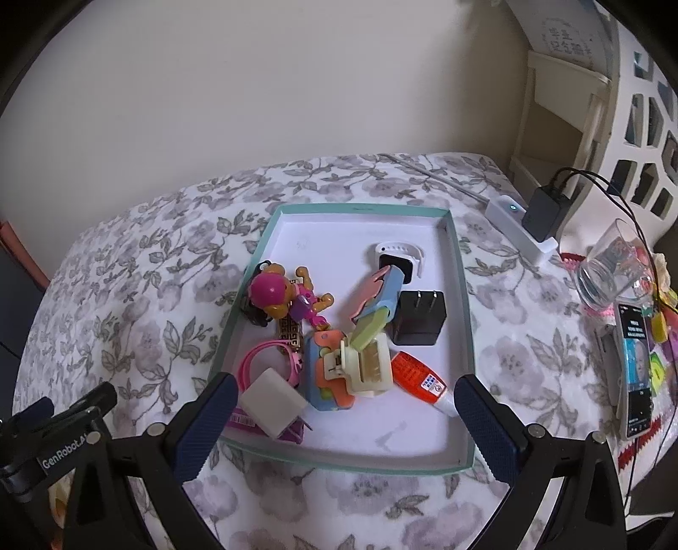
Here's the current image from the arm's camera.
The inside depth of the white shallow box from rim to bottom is 2.1 centimetres.
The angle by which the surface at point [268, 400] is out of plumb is 78°.
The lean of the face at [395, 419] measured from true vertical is 90°.
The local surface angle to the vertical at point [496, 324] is 90°.
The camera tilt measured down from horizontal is 51°.
